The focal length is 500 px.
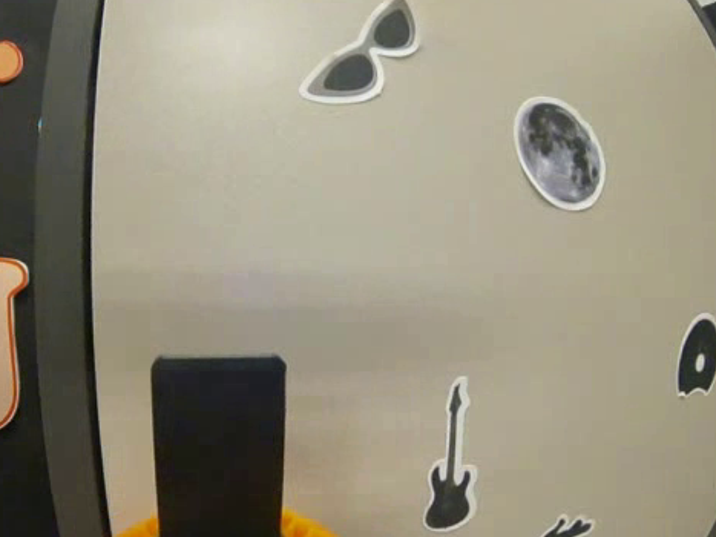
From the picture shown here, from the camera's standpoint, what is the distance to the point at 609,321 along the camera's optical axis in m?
0.185

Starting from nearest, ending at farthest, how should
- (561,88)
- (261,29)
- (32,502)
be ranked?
1. (261,29)
2. (561,88)
3. (32,502)

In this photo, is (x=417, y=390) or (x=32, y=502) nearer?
(x=417, y=390)

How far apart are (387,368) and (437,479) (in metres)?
0.051

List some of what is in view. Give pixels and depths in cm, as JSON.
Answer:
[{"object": "pale grey flat cabinet door", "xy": [292, 224], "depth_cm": 15.8}]

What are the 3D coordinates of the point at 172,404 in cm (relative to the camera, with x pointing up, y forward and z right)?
(-3.4, 10.1, -4.0)

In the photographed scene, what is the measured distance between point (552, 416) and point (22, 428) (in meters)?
0.618

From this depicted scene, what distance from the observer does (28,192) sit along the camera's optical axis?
0.541 metres

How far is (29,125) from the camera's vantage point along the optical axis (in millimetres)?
557

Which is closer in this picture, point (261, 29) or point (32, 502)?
point (261, 29)

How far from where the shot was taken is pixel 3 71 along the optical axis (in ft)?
1.840

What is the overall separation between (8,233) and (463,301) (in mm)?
600

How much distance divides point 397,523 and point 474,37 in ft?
0.691

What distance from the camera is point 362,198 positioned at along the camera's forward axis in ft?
0.538

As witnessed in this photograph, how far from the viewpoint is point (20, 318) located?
513 mm

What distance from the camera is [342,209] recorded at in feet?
0.533

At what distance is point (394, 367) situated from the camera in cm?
16.2

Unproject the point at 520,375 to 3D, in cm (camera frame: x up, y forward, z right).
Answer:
(-4.2, 17.3, 6.1)
